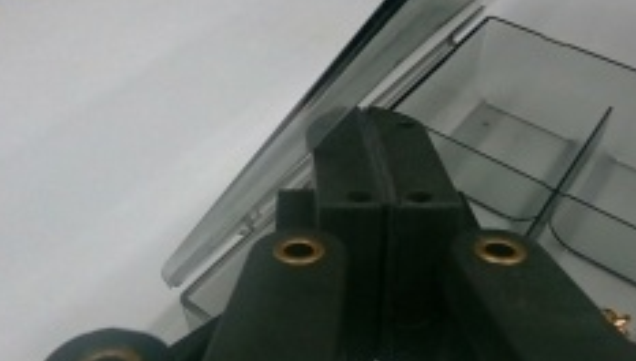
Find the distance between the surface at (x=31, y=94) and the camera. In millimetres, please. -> I'd estimate 284 mm.
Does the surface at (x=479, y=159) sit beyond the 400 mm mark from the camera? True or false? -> False.
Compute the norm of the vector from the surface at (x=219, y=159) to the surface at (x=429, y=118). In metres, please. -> Just about 0.092 m.
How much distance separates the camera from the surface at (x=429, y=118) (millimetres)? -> Roughly 254 mm from the viewpoint.
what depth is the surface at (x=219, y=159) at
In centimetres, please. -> Maybe 25.5 cm.
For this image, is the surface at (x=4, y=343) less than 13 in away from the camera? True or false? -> True.
